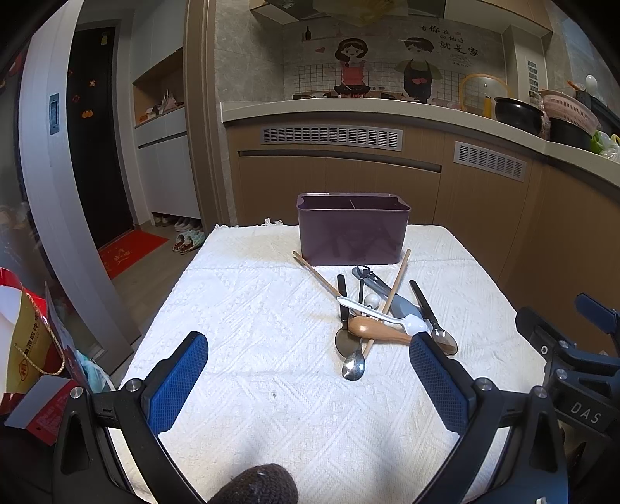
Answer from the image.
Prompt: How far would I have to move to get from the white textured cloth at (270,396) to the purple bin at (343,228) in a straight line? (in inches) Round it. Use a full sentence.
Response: Going straight from the white textured cloth at (270,396) to the purple bin at (343,228) covers 10 inches.

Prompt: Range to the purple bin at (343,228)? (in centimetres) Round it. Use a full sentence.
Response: From the viewpoint of this photo, the purple bin at (343,228) is 37 centimetres away.

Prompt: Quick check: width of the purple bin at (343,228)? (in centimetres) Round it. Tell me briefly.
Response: The purple bin at (343,228) is approximately 18 centimetres in width.

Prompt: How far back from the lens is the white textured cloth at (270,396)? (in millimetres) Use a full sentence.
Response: The range from the camera to the white textured cloth at (270,396) is 220 millimetres.

